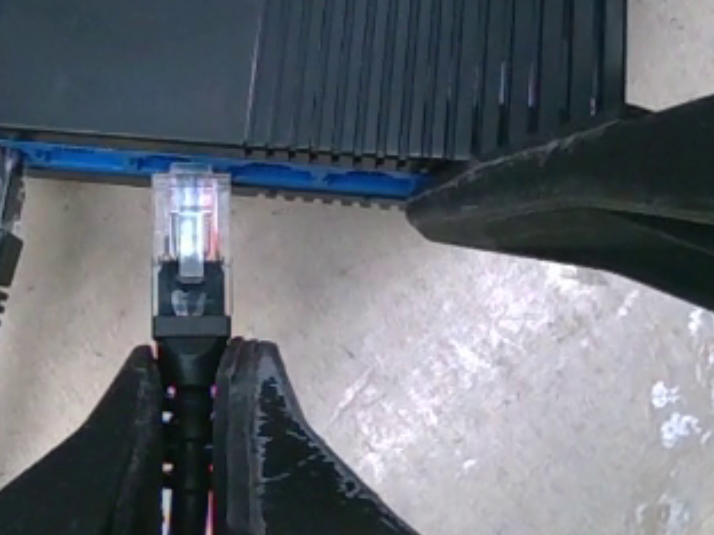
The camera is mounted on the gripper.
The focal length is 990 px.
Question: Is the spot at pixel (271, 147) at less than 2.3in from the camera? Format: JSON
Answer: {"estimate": false}

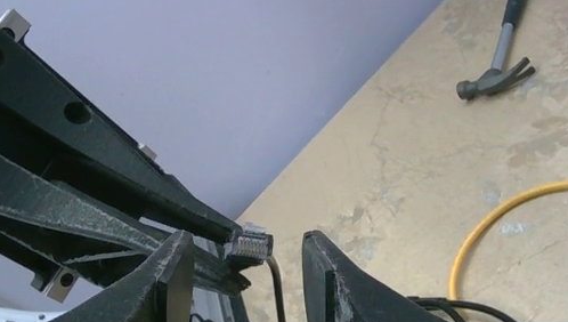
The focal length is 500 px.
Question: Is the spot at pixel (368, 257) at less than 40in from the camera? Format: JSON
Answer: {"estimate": true}

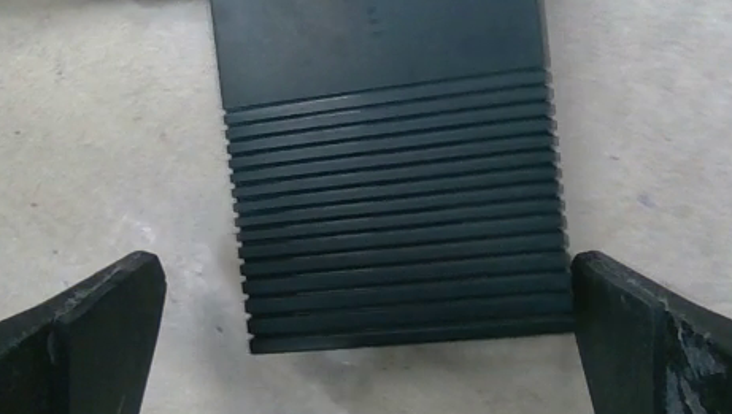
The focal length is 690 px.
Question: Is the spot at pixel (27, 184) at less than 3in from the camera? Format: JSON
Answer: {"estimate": false}

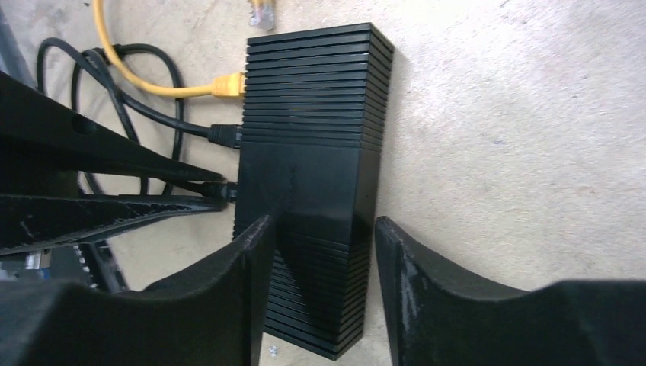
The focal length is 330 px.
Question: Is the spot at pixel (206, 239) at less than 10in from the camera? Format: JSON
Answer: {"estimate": true}

